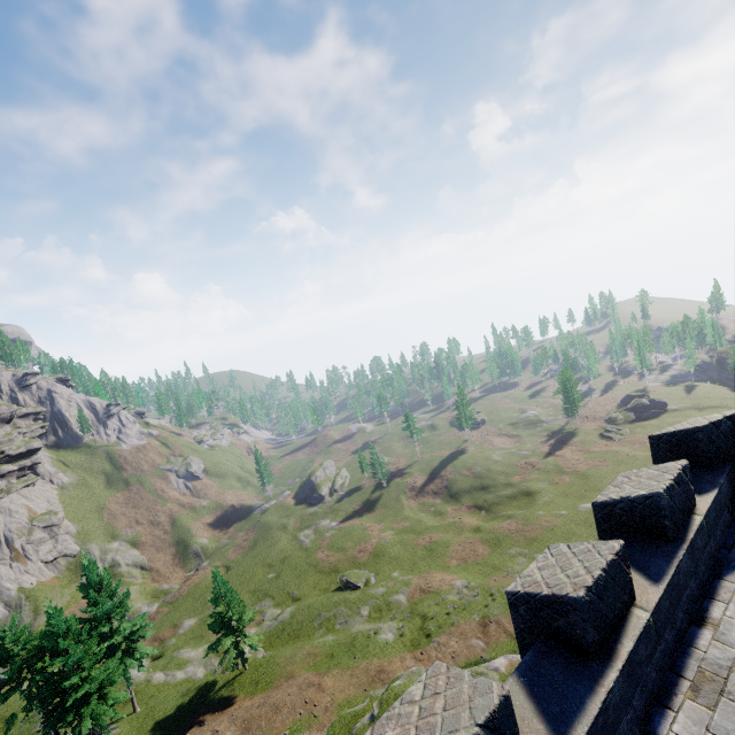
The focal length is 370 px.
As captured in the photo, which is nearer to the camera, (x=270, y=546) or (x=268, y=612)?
(x=268, y=612)

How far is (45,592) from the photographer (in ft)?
186

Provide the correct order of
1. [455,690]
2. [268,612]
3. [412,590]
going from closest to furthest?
[455,690] → [412,590] → [268,612]

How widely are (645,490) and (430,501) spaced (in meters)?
71.1

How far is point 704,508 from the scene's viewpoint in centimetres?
678

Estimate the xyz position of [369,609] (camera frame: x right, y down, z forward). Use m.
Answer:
(0.19, 27.11, 41.22)

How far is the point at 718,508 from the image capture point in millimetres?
7074

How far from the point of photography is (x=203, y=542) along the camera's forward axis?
72812 mm

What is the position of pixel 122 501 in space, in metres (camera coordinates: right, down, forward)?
(-51.50, 28.10, 77.19)

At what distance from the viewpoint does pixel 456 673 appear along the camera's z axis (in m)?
4.32

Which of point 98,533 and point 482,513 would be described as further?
point 98,533

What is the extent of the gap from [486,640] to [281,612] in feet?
85.9

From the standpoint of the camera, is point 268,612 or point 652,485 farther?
point 268,612

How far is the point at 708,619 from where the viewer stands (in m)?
5.86

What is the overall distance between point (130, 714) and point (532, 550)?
45067 millimetres

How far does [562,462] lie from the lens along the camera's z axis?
68688mm

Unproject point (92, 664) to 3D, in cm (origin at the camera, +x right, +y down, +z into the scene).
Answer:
(-2015, 2175, 2692)

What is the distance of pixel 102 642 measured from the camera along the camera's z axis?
3080cm

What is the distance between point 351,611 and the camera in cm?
4169

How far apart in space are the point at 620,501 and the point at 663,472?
98 centimetres

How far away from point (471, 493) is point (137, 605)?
58941 mm

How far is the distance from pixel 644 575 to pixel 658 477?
1.86 m

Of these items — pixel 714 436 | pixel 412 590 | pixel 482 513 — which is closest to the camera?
pixel 714 436
